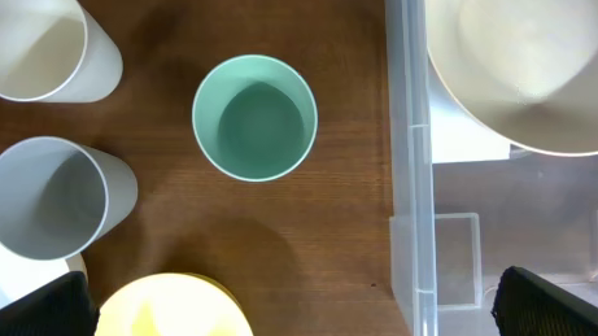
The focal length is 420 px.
The straight-line distance between the surface at column 155, row 223 and the surface at column 313, row 4 is 220 mm.
The 3D distance between the surface at column 407, row 262 and the surface at column 306, row 47 comes to 194 mm.
Measured from the camera, the closer of the surface at column 407, row 262 and the surface at column 155, row 223 is the surface at column 407, row 262.
The distance from the camera to the surface at column 313, row 4 comes out to 341 mm.
The surface at column 170, row 182 lies at roughly 341 mm from the camera.
The distance between the lens and the surface at column 455, row 107 is 338 mm.
